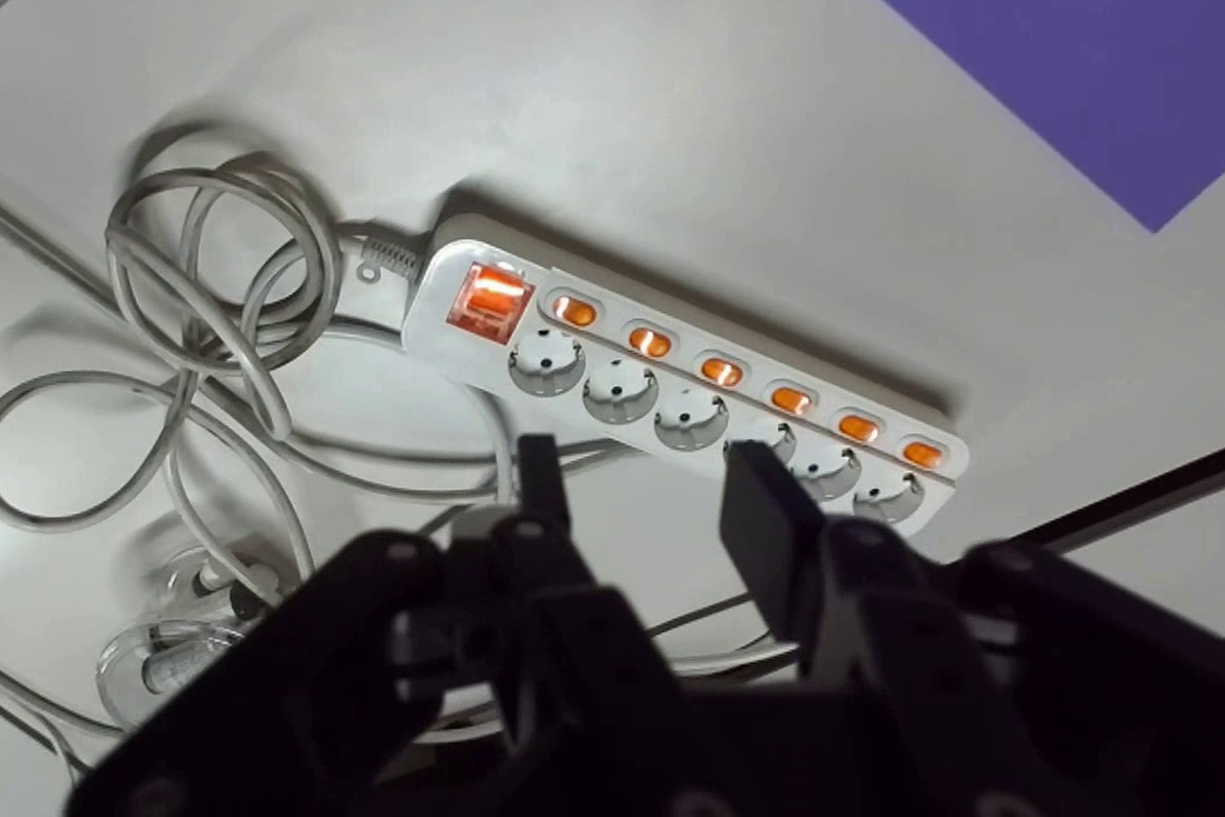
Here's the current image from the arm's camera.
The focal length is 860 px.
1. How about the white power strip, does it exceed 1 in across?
yes
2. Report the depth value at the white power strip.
Estimated at 16.8 in.
